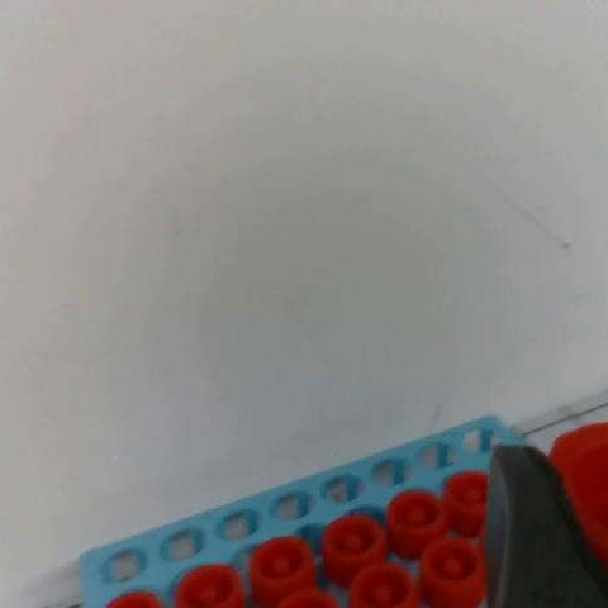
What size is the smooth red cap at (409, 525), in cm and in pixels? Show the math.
Real size: about 2.7 cm
Edges: (386, 525), (446, 525)
Apparent size = 446 - 386 = 60 px
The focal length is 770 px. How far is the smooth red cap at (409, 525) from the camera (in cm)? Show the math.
Distance from the camera = focal length * real size / apparent size = 770 * 2.7 / 60 = 34.6 cm
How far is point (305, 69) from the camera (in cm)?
42.1
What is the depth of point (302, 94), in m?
0.425
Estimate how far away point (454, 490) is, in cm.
36.9
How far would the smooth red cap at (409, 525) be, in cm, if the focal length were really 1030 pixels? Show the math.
Distance from the camera = focal length * real size / apparent size = 1030 * 2.7 / 60 = 46.4 cm
